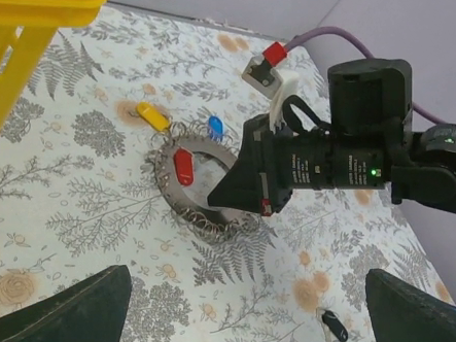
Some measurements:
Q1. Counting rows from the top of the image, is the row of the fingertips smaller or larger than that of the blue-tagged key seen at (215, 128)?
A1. larger

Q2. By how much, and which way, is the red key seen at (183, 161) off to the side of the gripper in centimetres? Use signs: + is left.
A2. +8.1

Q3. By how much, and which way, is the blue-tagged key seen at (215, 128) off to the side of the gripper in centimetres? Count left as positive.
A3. +4.9

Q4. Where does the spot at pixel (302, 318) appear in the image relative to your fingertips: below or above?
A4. below

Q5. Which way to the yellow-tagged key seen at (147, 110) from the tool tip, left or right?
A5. left

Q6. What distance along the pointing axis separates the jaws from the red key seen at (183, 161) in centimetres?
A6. 29.3

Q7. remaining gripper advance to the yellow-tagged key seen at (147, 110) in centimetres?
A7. 34.5

